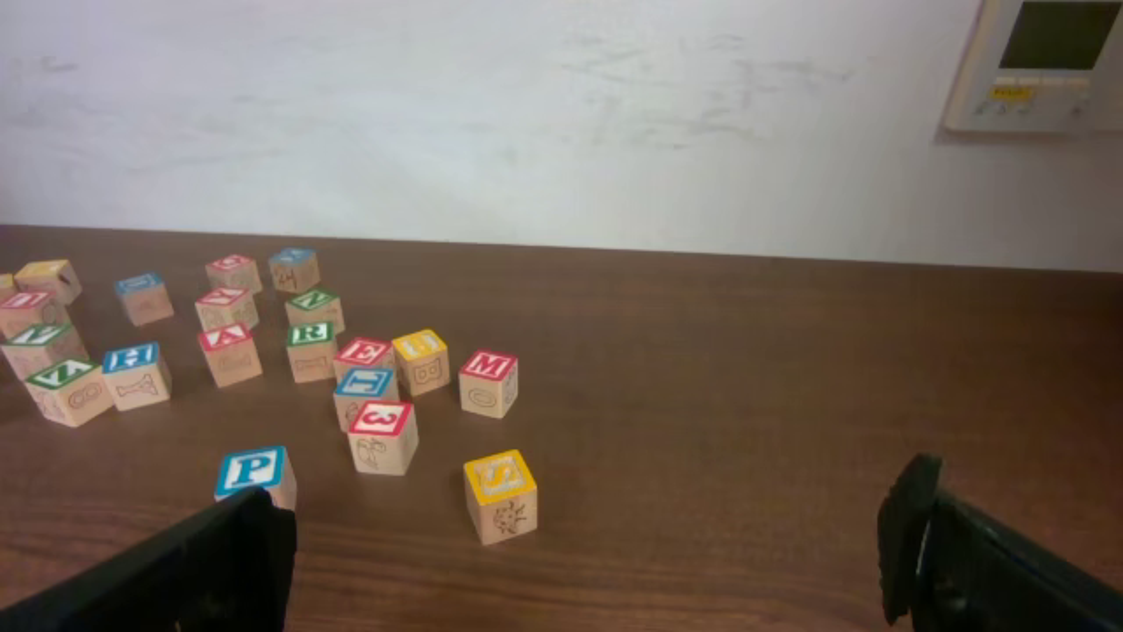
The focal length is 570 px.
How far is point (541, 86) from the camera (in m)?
0.55
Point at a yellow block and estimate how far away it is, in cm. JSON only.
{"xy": [497, 473], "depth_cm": 29.5}
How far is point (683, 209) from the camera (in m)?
0.61
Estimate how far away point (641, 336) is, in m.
0.47
